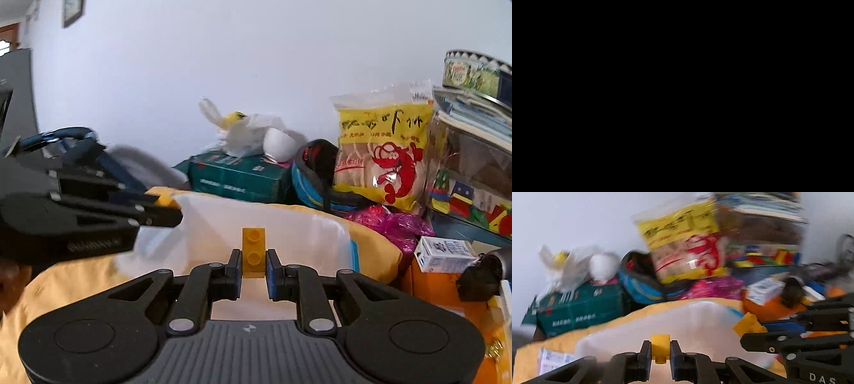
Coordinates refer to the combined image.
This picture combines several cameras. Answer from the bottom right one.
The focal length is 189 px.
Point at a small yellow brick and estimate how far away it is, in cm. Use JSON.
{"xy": [661, 346], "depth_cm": 13.5}
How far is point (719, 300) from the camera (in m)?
0.463
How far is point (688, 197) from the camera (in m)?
0.525
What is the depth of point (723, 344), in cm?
34.4
